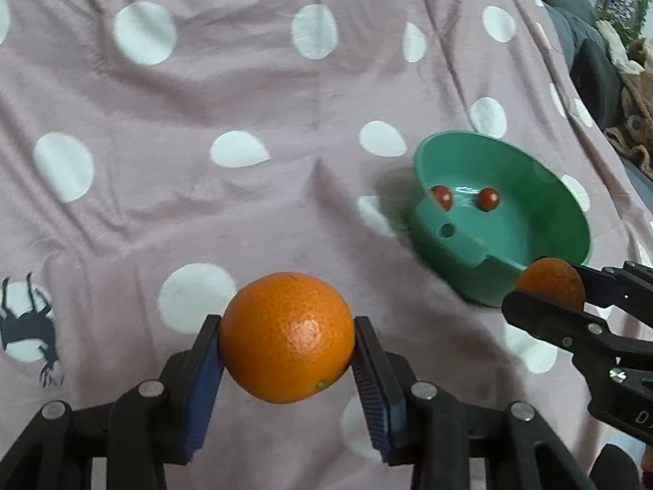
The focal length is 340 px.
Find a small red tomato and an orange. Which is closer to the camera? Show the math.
Small red tomato: at (446, 195), depth: about 33.4 cm
Orange: at (286, 328), depth: about 9.2 cm
Comparison: 9.2 < 33.4
Answer: orange
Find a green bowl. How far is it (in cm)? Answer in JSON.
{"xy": [480, 250], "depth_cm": 21.5}
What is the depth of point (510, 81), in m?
0.430
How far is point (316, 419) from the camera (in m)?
0.206
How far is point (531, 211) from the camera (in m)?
0.331
